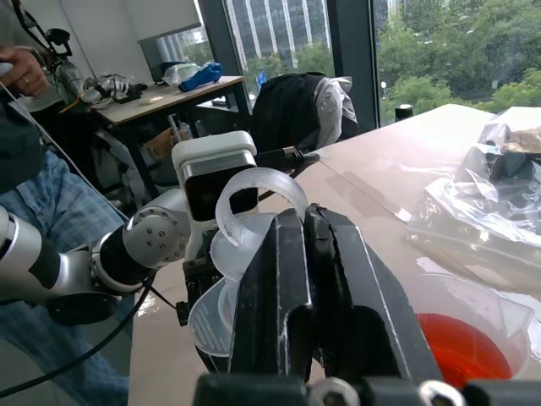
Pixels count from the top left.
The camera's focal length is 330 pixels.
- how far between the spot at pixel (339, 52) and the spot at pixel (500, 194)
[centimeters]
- It comes to 96.7cm.
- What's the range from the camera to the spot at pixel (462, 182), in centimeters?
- The spot at pixel (462, 182) sits about 43.1cm away.
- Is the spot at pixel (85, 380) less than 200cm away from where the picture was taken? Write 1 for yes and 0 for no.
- 1
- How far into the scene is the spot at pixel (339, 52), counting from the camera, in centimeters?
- Approximately 120.1cm.
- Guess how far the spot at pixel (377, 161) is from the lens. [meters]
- 0.627m from the camera.
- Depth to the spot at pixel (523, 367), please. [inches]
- The depth is 7.6in.
